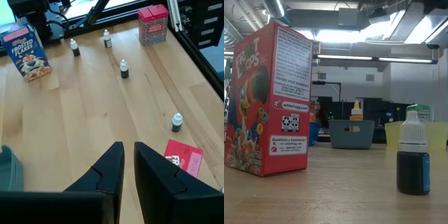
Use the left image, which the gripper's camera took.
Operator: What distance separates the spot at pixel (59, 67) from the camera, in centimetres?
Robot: 55.6 cm
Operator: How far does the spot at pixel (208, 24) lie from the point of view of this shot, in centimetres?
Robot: 69.9 cm
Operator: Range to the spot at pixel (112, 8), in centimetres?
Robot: 65.1 cm
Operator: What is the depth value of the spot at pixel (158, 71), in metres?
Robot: 0.503 m
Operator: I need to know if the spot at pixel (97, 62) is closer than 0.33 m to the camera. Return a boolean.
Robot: False
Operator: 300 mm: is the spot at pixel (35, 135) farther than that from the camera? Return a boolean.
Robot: True
